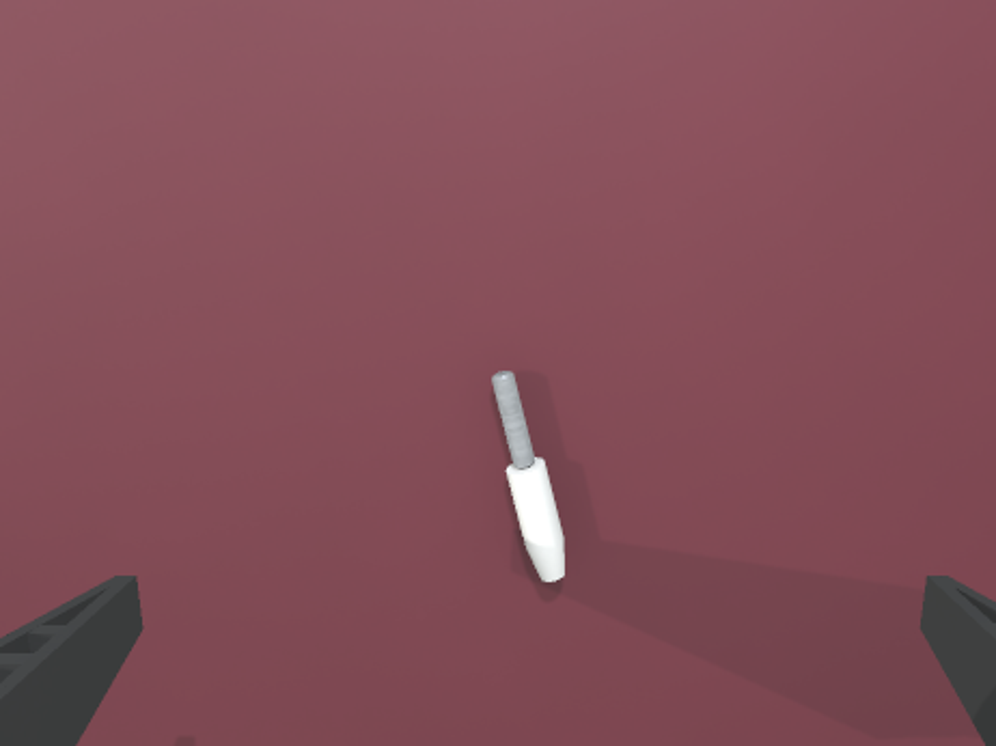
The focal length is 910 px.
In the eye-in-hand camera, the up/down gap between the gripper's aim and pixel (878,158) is 2 inches up.
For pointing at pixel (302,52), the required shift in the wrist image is up.
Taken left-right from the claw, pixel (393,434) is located 1 inch to the left.
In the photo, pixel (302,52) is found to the left of the gripper.
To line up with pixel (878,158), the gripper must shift right.
